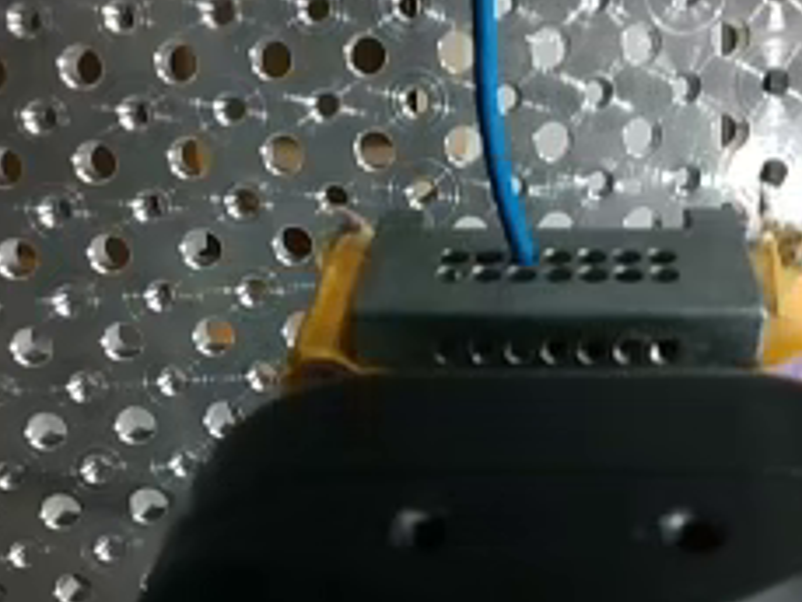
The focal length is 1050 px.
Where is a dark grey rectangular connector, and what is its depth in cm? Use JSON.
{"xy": [635, 299], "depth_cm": 10.7}
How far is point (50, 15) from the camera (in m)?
0.22
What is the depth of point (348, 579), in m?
0.07
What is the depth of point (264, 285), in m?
0.24
